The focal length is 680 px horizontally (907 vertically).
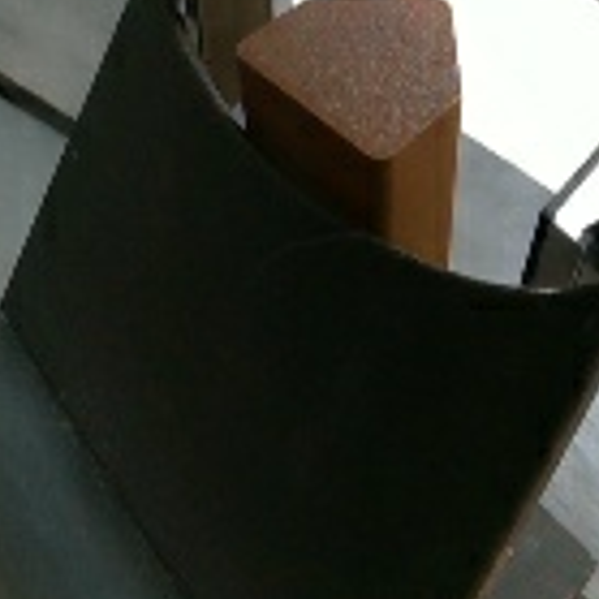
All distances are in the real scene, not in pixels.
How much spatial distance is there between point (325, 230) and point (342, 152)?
10 mm

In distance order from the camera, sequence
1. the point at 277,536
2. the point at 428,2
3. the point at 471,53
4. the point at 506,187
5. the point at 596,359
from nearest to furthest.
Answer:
the point at 596,359, the point at 277,536, the point at 428,2, the point at 506,187, the point at 471,53

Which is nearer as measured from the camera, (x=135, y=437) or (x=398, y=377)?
(x=398, y=377)

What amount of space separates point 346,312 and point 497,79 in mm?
554

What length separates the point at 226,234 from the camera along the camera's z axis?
12.7cm

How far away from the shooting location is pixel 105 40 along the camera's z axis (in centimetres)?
42.2

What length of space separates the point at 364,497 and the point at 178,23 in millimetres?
88

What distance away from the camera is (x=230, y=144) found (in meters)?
0.130

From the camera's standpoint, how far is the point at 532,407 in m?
0.092

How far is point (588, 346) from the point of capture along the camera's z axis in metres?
0.090

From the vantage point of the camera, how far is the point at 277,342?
0.384ft

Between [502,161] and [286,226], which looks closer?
[286,226]

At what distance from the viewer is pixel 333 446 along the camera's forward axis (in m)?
0.108

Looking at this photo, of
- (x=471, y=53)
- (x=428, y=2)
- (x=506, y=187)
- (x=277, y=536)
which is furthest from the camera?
(x=471, y=53)

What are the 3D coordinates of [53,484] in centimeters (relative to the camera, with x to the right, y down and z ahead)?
(-4.4, 2.5, 12.0)

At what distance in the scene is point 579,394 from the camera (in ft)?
0.294

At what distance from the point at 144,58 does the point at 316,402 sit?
0.073 meters

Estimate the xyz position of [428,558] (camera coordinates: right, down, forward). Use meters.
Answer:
(0.019, 0.028, 0.097)

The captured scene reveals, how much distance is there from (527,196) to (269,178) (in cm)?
37.3

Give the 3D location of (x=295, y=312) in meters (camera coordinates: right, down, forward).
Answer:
(-0.001, 0.002, 0.116)

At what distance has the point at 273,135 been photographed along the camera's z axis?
0.418 ft

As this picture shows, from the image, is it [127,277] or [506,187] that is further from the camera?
[506,187]

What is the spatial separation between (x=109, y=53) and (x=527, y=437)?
0.370ft
